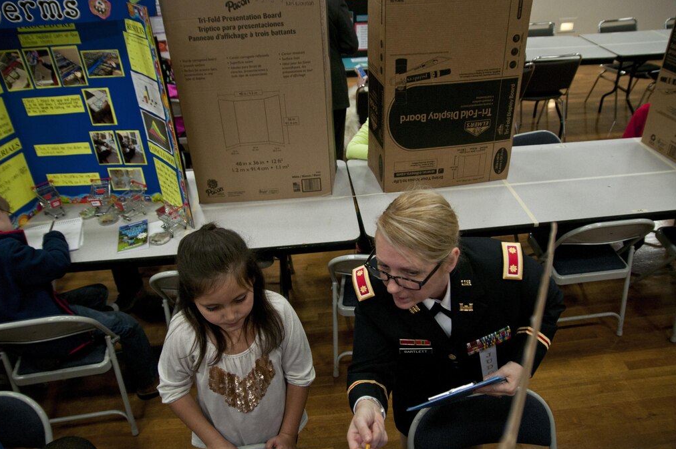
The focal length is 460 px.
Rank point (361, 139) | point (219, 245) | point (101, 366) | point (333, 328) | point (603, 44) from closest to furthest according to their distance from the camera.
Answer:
1. point (219, 245)
2. point (101, 366)
3. point (333, 328)
4. point (361, 139)
5. point (603, 44)

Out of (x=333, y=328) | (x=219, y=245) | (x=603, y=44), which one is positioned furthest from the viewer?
(x=603, y=44)

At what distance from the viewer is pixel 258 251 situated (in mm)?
1965

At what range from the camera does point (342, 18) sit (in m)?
3.24

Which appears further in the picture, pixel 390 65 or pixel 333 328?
pixel 333 328

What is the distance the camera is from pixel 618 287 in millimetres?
2725

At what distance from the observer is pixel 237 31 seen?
181 centimetres

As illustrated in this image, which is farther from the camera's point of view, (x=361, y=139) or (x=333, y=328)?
(x=361, y=139)

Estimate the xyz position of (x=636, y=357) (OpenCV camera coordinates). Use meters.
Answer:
(1.50, 0.67, 2.30)

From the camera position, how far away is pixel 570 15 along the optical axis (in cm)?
643

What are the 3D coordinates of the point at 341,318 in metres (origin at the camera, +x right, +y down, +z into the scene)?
(0.02, 0.54, 2.64)

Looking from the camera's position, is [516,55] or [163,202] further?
[163,202]

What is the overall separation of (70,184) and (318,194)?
1.23 metres

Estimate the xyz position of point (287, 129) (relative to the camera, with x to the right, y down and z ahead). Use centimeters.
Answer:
(-22, -42, 206)

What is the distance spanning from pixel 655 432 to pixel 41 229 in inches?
113

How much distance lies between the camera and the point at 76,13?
1758mm

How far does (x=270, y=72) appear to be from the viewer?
1.91 metres

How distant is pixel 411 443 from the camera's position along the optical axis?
1.18m

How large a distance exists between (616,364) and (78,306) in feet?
8.34

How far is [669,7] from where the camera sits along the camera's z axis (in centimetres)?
641

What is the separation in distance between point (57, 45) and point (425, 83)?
1.56 m

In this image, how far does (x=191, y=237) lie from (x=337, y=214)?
103 centimetres

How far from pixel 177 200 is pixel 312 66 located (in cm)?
84
